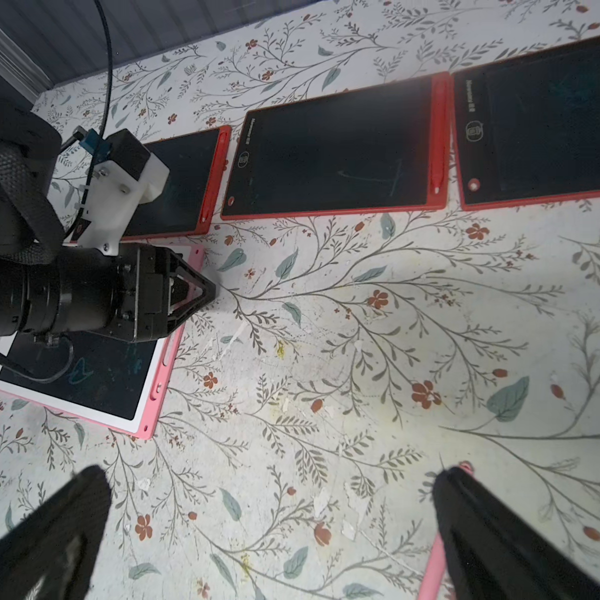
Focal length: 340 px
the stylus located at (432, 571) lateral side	Right
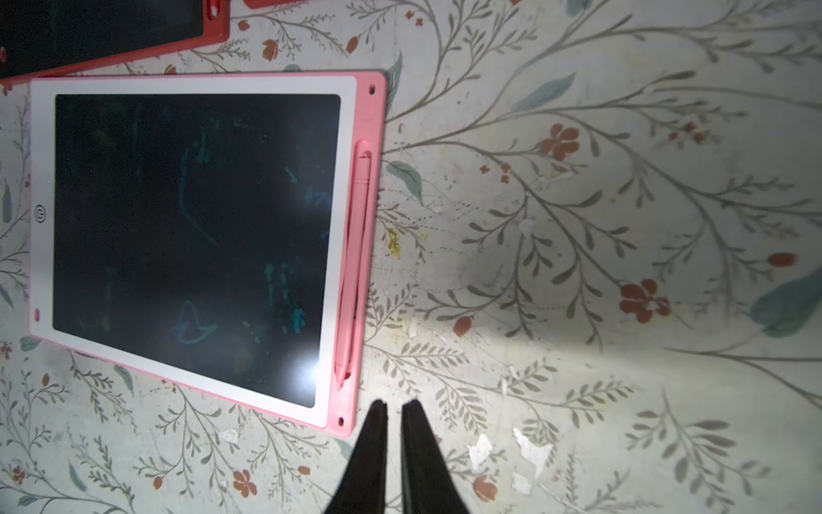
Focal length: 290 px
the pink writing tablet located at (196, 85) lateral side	Left
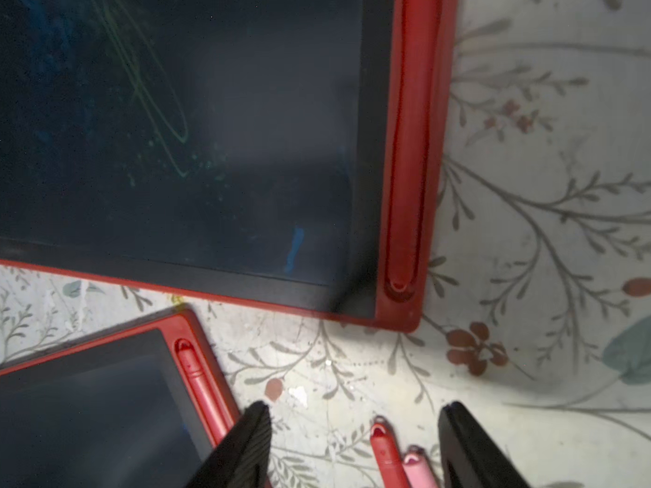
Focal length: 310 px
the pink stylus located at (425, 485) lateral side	Right
